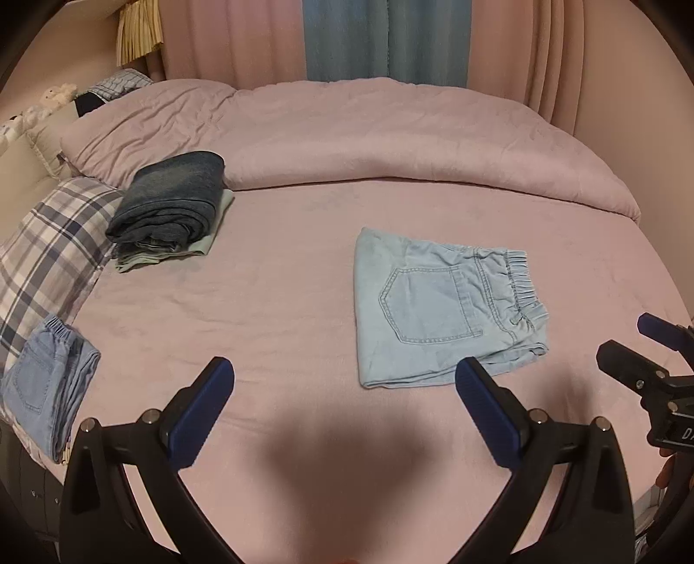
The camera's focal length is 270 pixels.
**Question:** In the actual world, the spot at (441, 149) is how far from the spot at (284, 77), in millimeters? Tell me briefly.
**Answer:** My estimate is 963 mm.

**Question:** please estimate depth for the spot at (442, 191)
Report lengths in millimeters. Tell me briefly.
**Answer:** Looks like 486 mm.

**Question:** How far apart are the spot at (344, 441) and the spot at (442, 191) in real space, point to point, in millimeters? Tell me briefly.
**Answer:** Straight line: 465 mm.

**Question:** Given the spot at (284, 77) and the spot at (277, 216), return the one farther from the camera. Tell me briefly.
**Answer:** the spot at (284, 77)

